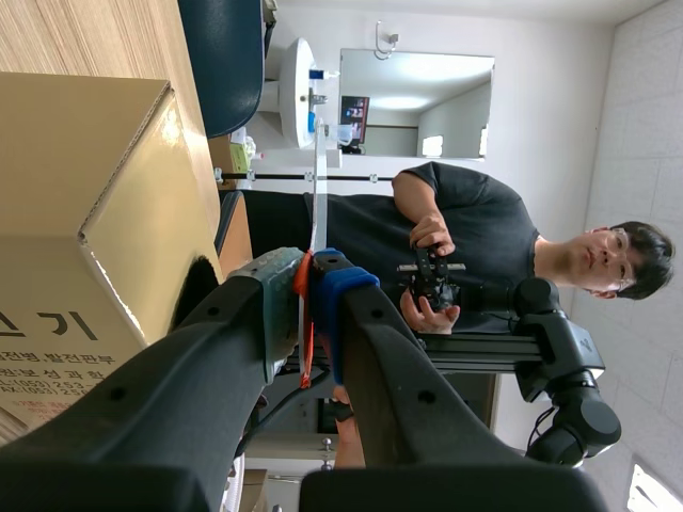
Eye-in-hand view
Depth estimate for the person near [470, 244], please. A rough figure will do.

Roughly 110 cm

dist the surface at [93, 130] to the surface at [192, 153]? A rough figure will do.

Roughly 38 cm

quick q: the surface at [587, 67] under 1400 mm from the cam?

No

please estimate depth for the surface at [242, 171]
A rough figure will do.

Roughly 211 cm

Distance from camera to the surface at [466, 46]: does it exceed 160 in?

No

